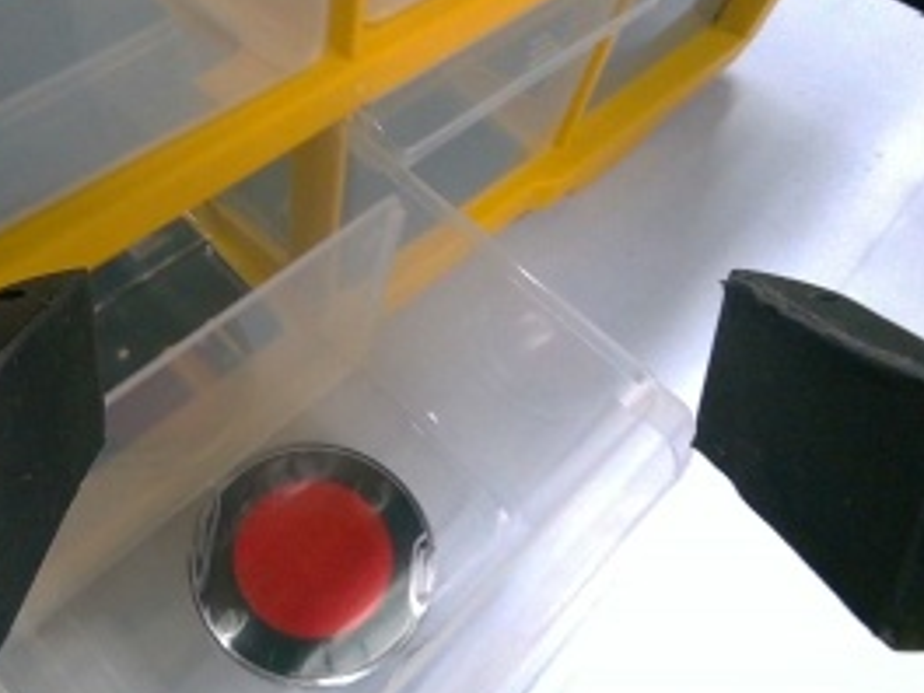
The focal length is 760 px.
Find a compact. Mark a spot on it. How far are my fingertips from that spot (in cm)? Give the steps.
Where the fingertips would meet: pixel (387, 345), depth ≈ 10.8 cm
Compact: pixel (309, 565), depth ≈ 19.4 cm
Ahead = object depth - fingertip depth = 19.4 - 10.8 = 8.6 cm
Right of the fingertips ≈ -1.6 cm
Down from the fingertips ≈ 5.2 cm
Total distance = √(ahead² + right² + down²) = √(8.6² + (-1.6)² + 5.2²) = 10.2 cm
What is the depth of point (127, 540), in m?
0.213
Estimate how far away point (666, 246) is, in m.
0.301
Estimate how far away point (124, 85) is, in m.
0.125
